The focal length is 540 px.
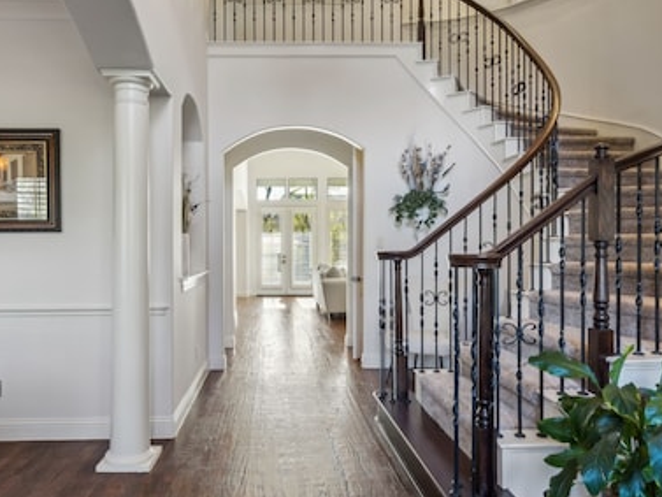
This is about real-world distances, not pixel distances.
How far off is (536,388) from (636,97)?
397 centimetres

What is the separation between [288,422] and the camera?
12.7 ft

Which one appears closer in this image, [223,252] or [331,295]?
[223,252]

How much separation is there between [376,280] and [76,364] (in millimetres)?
3003

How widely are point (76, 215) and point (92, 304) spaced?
0.61 metres

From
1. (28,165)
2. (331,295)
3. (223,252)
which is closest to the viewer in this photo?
(28,165)

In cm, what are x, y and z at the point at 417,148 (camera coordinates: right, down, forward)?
(87, -103, 564)

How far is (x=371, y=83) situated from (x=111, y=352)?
382 centimetres

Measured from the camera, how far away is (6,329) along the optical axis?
3399 mm

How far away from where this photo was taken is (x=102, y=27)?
8.70ft

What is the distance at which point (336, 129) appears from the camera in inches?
223

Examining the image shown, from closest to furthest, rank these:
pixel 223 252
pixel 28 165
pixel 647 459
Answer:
pixel 647 459, pixel 28 165, pixel 223 252

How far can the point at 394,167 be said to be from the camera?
223 inches

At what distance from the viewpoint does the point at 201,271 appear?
521cm

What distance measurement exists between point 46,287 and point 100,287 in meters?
0.36

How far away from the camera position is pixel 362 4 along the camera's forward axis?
7180mm

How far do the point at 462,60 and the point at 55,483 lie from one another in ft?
20.9

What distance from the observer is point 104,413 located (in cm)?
349

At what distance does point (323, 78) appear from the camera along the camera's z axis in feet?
18.5

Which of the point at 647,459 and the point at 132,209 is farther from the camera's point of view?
the point at 132,209

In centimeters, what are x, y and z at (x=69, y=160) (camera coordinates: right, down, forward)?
(-175, -59, 345)

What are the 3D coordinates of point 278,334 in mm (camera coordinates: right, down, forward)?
(-777, 1235, 7626)

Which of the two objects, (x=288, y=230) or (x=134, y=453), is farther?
(x=288, y=230)
